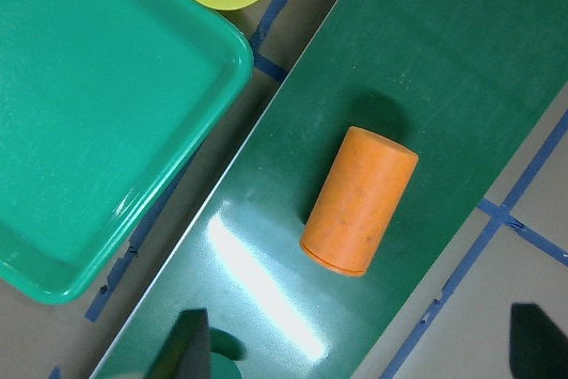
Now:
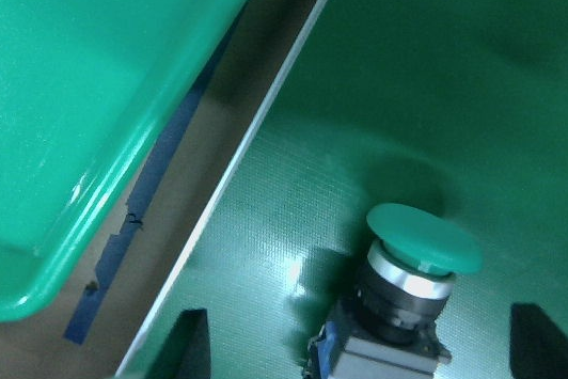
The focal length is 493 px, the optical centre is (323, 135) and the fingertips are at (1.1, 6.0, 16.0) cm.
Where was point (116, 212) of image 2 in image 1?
[124, 245]
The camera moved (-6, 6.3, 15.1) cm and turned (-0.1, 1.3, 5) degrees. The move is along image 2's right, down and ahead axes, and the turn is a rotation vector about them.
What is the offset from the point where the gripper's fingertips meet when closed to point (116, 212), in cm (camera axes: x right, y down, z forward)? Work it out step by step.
Match in image 1: (124, 245)
Lens distortion: small
Without the rotation = (124, 245) rotated by (0.1, -1.3, -5) degrees = (121, 263)
Parallax in y = 263 − 212 = 51 px
Pixels from centre = 263 − 135 = 128 px
Depth = (focal length × move down − pixels from centre × move ahead) ÷ parallax = (493 × 6.3 − 128 × 15.1) ÷ 51 = (3105.9 − 1932.8) ÷ 51 = 1173.1 ÷ 51 = 23.0 cm
Right of the camera = (x − centre x) × depth ÷ focal length = (116 − 323) × 23.0 ÷ 493 = -9.7 cm
Down from the camera = (y − centre y) × depth ÷ focal length = (212 − 135) × 23.0 ÷ 493 = 3.6 cm
Offset = (right, down, depth) − fingertips = (-9.7, 3.6, 23.0) − (1.1, 6.0, 16.0) = (-10.8, -2.4, 7.0) cm
Would the fingertips close on that exact spot? no
